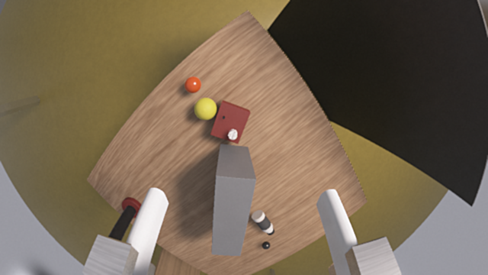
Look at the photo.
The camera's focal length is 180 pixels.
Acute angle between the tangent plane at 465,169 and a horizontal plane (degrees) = 90
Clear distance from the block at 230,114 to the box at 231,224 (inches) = 0.8
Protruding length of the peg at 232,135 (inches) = 0.7
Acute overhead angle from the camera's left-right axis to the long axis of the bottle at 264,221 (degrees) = 60
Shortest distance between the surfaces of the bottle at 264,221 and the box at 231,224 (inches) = 1.8
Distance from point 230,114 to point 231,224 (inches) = 10.2
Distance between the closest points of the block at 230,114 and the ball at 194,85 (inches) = 2.6
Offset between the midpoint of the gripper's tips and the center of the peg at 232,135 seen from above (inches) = 2.5
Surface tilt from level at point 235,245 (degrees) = 0
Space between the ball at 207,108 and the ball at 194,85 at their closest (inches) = 0.8
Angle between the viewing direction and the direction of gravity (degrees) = 18
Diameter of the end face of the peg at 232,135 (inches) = 0.8
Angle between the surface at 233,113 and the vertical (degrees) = 90
